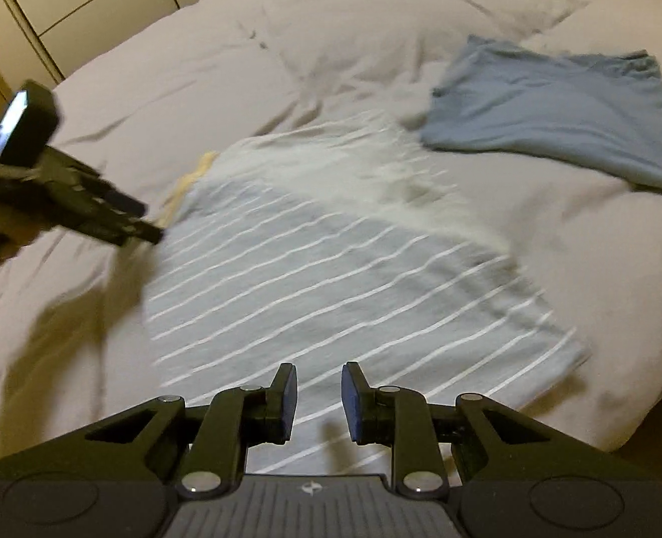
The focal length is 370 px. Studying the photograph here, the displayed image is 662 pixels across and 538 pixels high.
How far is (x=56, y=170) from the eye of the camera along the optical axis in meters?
0.233

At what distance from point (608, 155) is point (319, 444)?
34.7 centimetres

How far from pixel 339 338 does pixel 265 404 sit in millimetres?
114

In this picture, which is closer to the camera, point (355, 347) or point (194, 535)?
point (194, 535)

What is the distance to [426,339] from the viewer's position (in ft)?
0.648

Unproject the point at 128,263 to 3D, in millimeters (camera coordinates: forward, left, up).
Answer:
(313, 190, 7)

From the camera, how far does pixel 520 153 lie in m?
0.299

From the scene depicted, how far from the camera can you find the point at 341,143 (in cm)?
31.7

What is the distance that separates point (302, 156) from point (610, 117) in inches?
13.33

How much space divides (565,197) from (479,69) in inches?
8.33

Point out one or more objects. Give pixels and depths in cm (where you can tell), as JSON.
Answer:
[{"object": "grey garment", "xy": [332, 269], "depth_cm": 23.5}, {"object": "folded blue garment", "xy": [567, 113], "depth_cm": 31.1}, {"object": "white duvet", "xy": [167, 78]}]

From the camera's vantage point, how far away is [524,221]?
0.842 feet

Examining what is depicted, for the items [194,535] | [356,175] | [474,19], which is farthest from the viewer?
[474,19]

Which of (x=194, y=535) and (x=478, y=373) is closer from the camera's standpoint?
(x=194, y=535)

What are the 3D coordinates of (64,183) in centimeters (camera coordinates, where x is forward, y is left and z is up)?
(23.2, 20.9, 7.1)

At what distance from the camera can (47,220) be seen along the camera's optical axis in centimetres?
23.3

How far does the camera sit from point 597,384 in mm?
179

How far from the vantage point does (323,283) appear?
9.08 inches
